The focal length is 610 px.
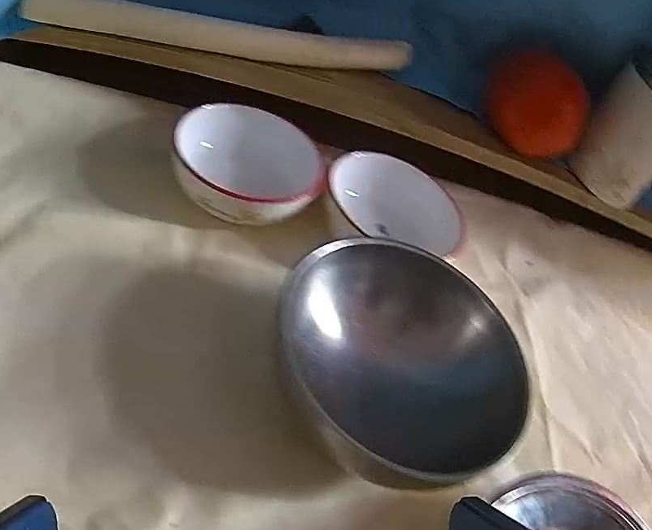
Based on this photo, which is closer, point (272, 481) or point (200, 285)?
point (272, 481)

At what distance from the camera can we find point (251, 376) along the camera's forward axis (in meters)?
0.283

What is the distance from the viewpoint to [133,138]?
1.184 feet

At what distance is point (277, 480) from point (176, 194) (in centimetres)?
17.8

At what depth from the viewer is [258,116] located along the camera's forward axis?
1.216 ft

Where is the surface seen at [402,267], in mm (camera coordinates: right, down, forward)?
(38, 1, 306)

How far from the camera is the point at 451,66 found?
1.348 feet

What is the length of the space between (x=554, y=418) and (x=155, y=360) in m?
0.234

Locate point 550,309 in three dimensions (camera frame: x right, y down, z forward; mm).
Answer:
(159, 27, 409)

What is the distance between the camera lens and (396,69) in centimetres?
39.1

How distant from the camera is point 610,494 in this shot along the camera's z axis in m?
0.283

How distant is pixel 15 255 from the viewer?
275 mm

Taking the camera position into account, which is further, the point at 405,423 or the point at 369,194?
the point at 369,194

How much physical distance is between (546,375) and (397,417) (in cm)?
14.3

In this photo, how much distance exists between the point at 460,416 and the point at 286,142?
19.4 cm

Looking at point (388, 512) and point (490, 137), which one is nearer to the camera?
point (388, 512)

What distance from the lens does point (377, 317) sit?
294 millimetres

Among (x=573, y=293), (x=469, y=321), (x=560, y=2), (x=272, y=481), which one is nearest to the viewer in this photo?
(x=272, y=481)

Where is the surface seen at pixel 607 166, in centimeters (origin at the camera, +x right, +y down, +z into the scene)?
(19.9, -7.5, 39.7)

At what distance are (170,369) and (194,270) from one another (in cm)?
6.3

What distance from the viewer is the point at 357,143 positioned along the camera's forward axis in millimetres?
411

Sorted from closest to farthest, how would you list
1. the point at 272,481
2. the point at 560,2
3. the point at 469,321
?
the point at 272,481
the point at 469,321
the point at 560,2

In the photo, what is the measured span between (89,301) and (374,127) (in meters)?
0.221
